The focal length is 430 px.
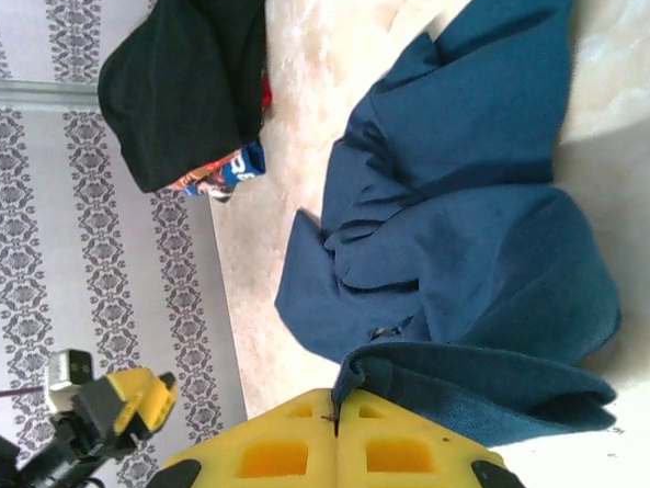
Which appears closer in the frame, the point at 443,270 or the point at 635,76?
the point at 635,76

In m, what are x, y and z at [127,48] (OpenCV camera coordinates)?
(-0.274, -0.271, 0.605)

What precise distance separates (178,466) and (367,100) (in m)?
0.351

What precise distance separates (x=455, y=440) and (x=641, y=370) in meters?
0.215

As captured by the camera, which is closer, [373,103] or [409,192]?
[409,192]

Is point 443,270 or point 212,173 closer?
point 443,270

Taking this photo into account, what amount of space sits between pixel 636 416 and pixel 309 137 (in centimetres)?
39.3

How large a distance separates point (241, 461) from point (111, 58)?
2.329 ft

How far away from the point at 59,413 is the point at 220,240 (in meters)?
0.451

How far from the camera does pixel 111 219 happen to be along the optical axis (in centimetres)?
84.8

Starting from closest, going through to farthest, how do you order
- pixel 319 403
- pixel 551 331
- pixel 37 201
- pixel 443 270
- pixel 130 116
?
pixel 319 403, pixel 551 331, pixel 443 270, pixel 130 116, pixel 37 201

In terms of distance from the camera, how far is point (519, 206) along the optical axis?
0.245 metres

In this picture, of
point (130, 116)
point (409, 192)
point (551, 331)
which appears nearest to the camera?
point (551, 331)

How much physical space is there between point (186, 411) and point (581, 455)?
762 mm

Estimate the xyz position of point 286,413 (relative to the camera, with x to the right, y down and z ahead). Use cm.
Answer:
(-0.7, 3.1, 7.9)

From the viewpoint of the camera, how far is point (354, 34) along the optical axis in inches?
15.77

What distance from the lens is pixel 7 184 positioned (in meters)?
0.775

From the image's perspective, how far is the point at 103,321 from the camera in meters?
0.811

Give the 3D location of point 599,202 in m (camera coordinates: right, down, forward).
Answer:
(0.150, -0.023, 0.231)

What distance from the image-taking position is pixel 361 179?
0.362 meters

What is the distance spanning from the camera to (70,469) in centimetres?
42.4

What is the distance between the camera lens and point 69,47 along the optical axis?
72.2 cm

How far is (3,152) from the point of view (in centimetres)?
78.0
